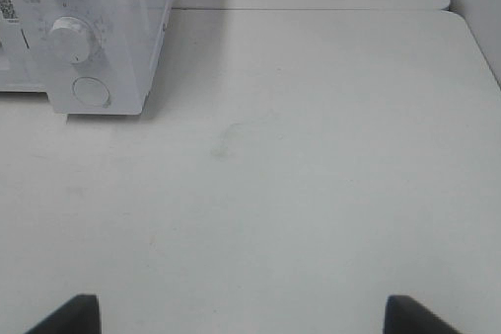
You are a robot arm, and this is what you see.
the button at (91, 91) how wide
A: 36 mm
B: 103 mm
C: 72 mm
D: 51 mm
A
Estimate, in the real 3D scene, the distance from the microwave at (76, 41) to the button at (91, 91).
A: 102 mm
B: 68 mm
B
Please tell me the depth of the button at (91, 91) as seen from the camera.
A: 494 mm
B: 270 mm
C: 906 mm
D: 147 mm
A
